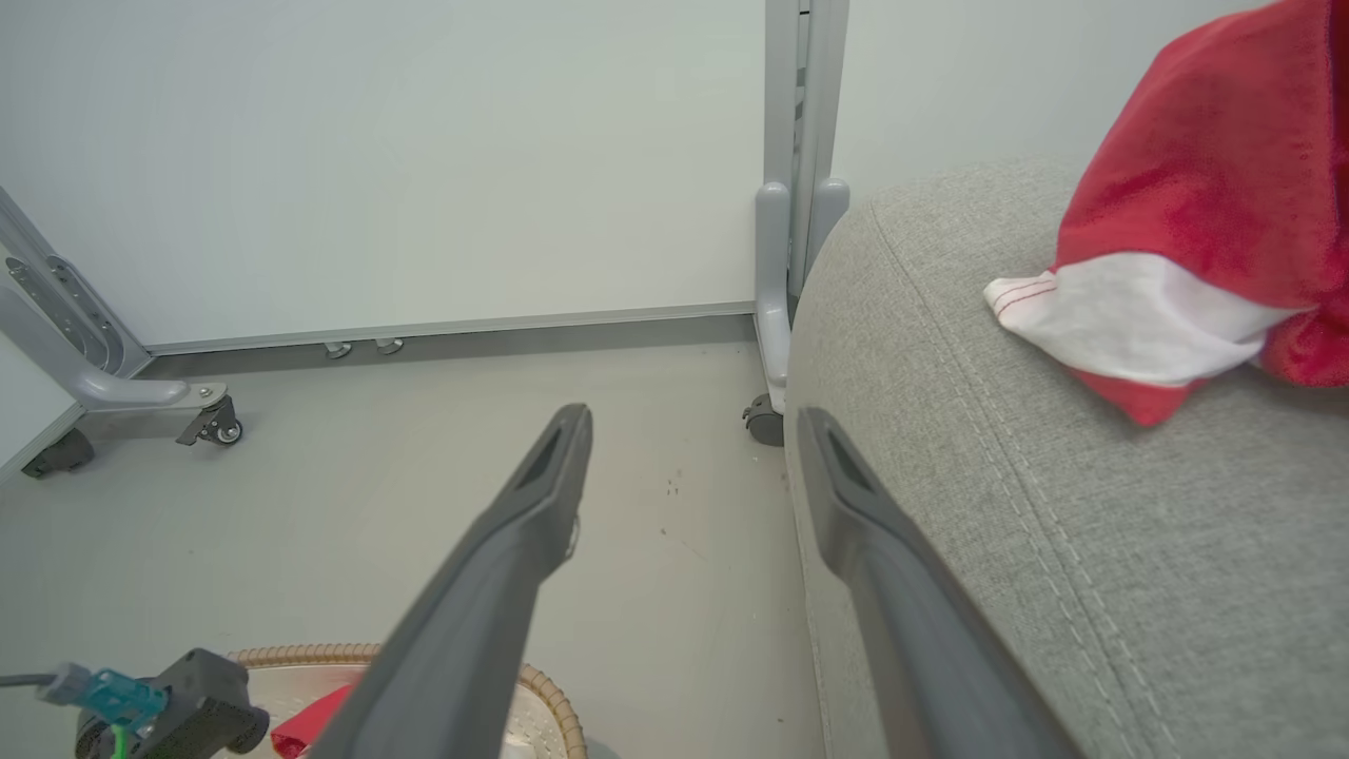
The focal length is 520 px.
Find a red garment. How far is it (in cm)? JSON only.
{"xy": [1212, 179], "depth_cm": 13.7}
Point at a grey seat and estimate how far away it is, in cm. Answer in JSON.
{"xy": [1054, 527], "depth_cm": 15.0}
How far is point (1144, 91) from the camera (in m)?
0.151
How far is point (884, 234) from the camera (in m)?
0.301
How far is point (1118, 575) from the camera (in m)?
0.133
